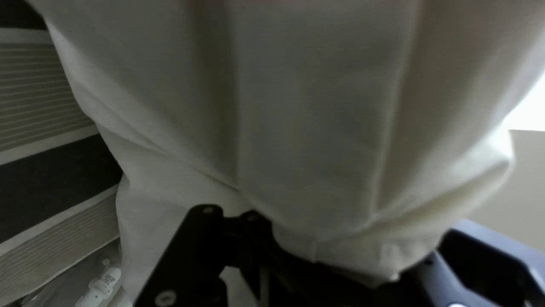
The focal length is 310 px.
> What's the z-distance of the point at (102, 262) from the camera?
48.7 centimetres
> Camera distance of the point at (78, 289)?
46.4 centimetres
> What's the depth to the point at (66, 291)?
45.7 centimetres
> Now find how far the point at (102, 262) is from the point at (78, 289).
4.6 centimetres
